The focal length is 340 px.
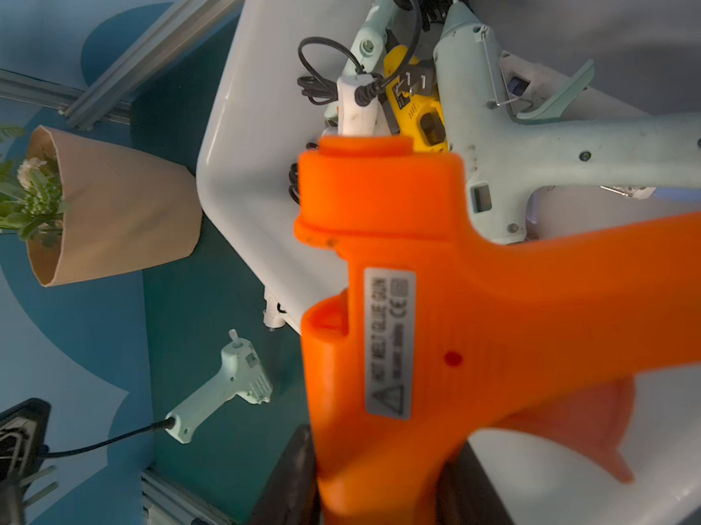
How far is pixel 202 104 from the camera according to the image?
543mm

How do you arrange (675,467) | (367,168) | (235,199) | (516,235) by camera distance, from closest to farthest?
(367,168), (675,467), (516,235), (235,199)

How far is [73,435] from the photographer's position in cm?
67.3

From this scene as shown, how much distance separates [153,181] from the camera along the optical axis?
48.9 centimetres

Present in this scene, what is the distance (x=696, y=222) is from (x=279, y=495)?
8.9cm

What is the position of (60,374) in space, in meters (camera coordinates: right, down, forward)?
(-0.538, 0.194, 0.658)

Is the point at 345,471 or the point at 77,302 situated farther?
the point at 77,302

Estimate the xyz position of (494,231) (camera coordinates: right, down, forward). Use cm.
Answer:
(9.4, -1.9, 21.6)

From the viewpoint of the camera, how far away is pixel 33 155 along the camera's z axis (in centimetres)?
47.5

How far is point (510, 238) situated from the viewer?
215mm

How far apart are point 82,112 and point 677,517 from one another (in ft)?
2.895

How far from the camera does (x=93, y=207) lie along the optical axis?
1.399 feet

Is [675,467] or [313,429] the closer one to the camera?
[313,429]

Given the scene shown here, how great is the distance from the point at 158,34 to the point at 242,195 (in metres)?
0.313

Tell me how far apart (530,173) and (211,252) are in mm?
484

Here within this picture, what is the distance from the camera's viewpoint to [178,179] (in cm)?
52.4

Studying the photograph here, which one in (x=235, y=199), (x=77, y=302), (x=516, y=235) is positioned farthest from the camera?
(x=77, y=302)

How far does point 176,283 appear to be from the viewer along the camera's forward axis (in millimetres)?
632

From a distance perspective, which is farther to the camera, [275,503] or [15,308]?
[15,308]

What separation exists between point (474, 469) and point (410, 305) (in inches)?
1.41

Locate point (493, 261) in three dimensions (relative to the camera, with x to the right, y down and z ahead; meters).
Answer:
(0.026, 0.000, 0.061)

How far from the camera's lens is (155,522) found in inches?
28.43

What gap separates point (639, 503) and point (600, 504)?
15 mm
